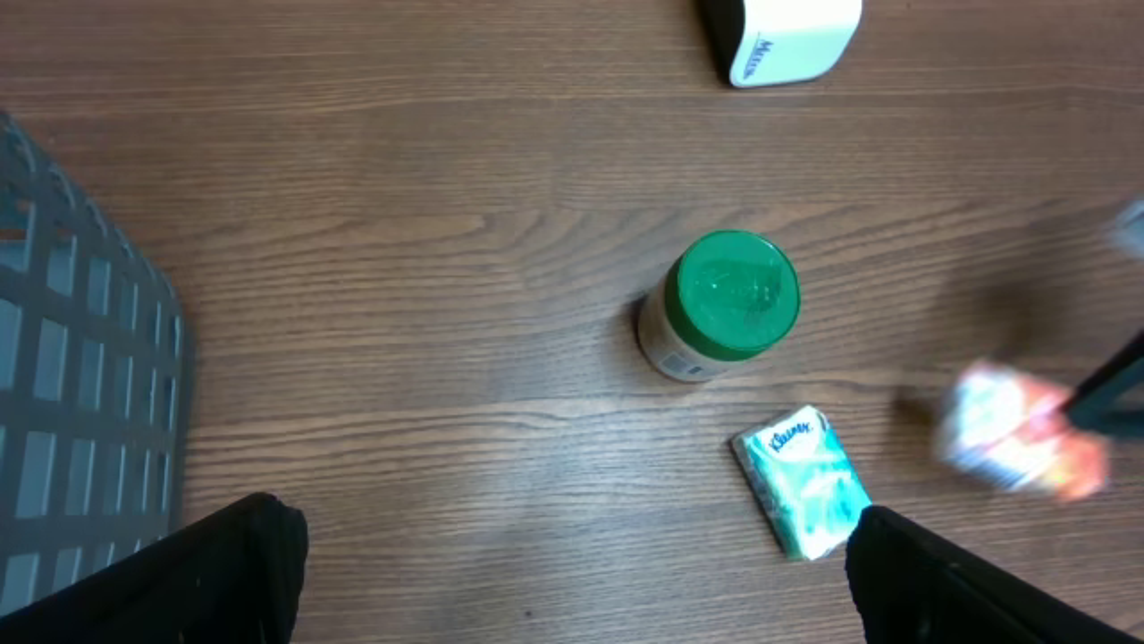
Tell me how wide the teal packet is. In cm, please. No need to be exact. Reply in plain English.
Somewhere near 6 cm.

